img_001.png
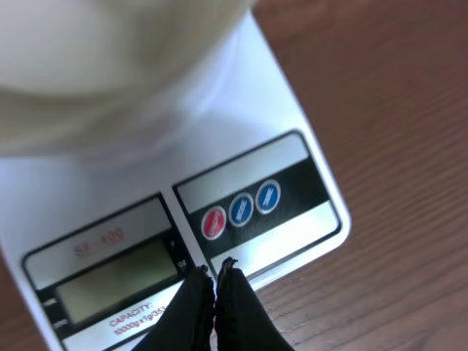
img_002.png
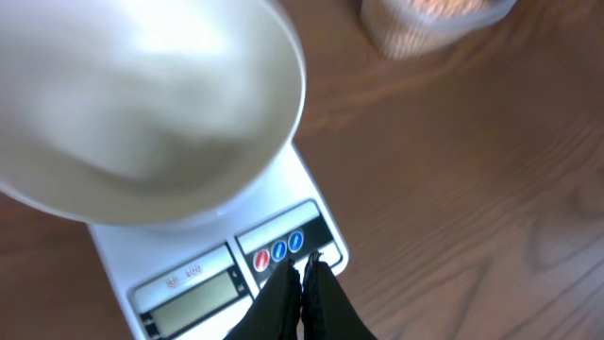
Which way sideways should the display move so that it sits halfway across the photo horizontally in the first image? right
